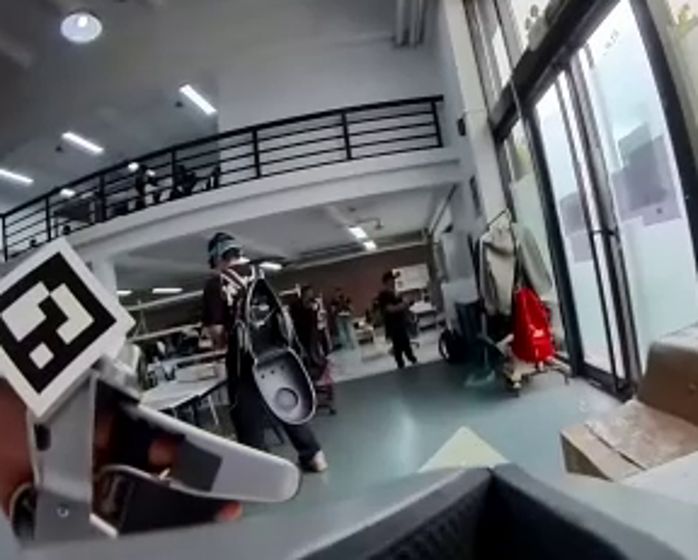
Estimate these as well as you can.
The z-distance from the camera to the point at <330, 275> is 6.7 metres.
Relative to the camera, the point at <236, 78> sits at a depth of 5.3 metres.
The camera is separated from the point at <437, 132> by 4.9 metres.
